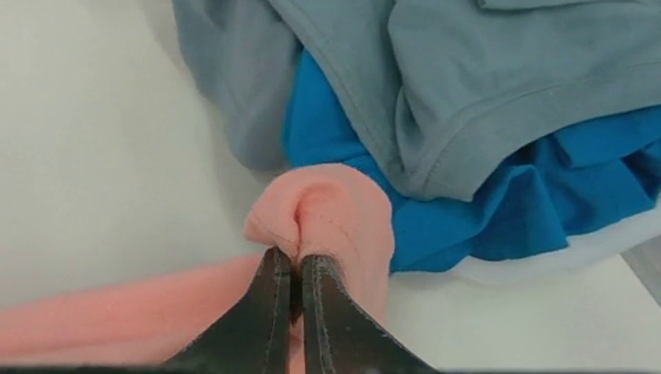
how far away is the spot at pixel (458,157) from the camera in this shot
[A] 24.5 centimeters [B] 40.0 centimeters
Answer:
[A] 24.5 centimeters
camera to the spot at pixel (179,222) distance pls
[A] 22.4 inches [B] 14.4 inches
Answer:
[B] 14.4 inches
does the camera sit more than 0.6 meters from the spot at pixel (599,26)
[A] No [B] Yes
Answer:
[A] No
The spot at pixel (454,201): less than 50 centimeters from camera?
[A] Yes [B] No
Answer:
[A] Yes
